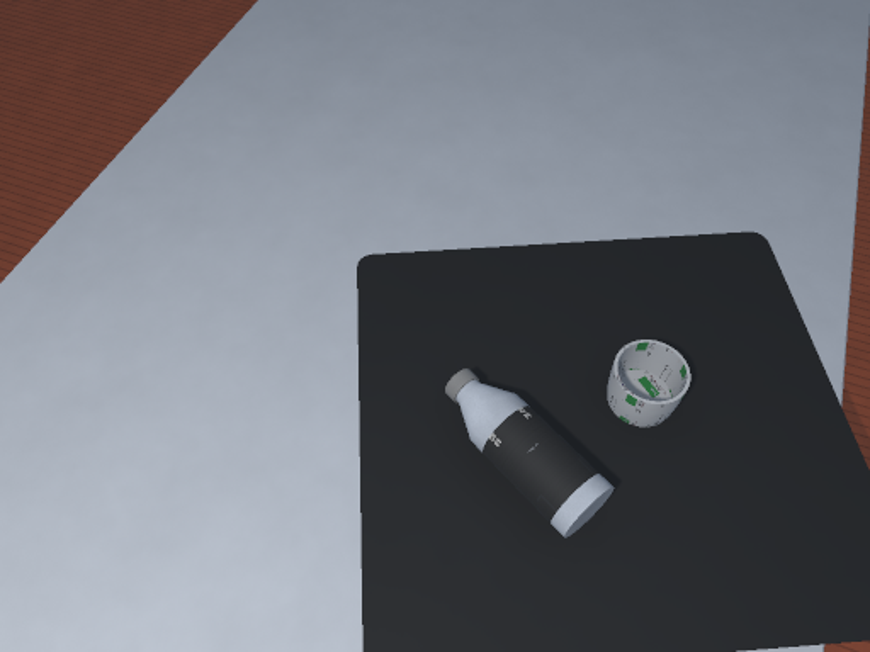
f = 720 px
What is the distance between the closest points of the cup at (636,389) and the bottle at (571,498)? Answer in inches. Around 2.6 in
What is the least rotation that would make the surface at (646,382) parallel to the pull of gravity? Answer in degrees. Around 89°
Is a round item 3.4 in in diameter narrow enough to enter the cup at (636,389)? No
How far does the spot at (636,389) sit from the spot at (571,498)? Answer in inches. Around 6.1 in
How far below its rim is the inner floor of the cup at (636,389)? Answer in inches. Around 1.7 in
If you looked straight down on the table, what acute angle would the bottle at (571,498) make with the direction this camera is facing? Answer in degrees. Around 40°
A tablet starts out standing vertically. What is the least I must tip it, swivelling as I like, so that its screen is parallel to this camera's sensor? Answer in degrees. Around 56°
